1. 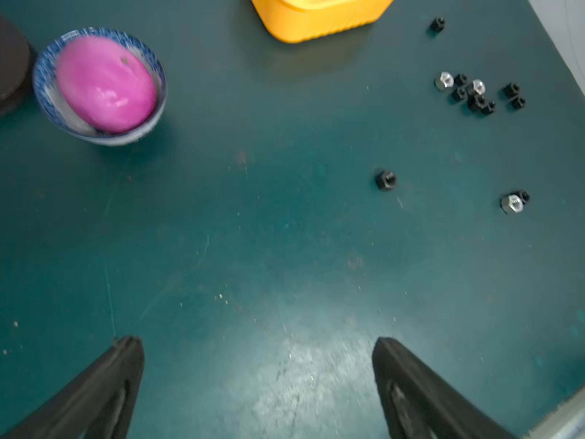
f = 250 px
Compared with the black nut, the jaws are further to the left in the image.
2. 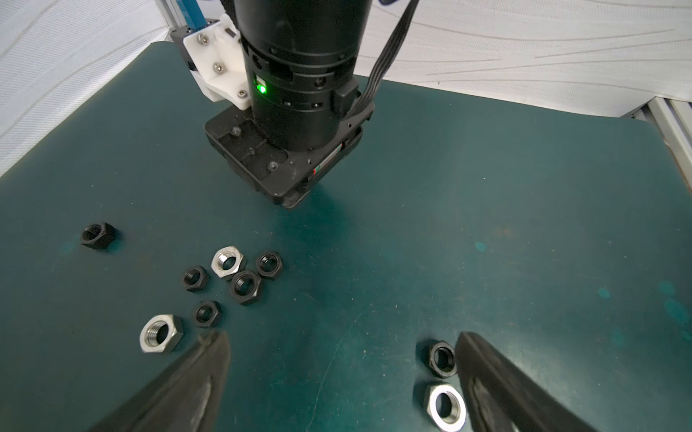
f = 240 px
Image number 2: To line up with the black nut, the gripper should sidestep left.
